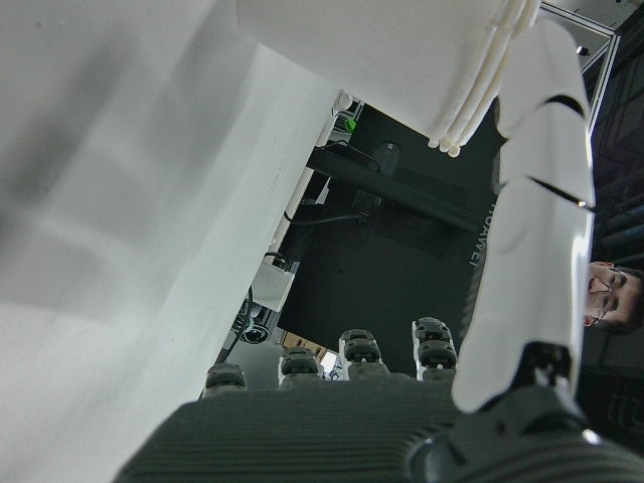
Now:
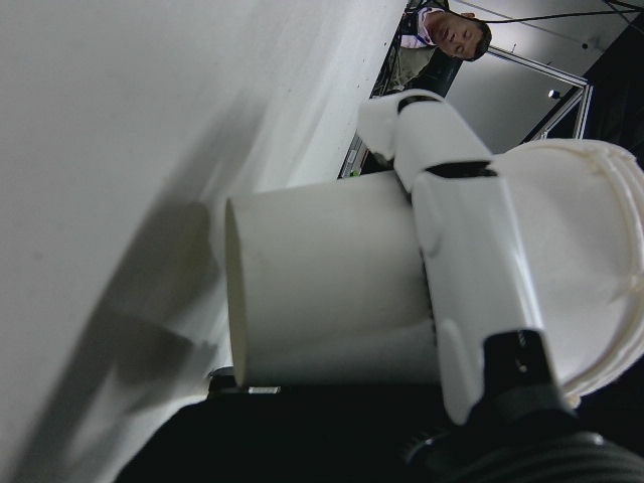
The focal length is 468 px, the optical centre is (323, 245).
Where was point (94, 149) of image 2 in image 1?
out of view
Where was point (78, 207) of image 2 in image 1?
out of view
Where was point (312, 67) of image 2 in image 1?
out of view
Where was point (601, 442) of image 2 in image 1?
on the gripper
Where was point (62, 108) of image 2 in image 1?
out of view
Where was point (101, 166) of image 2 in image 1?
out of view
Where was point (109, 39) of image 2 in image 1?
out of view
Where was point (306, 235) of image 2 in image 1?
out of view
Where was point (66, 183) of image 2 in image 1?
out of view
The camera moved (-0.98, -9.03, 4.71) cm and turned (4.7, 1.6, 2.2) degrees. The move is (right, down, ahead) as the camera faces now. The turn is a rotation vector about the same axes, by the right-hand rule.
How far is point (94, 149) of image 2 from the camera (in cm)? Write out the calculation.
In image 1: out of view, so can't triangulate
Depth by eye ≈ 7.3 cm
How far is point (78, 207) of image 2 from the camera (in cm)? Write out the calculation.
In image 1: out of view, so can't triangulate
Depth by eye ≈ 7.5 cm
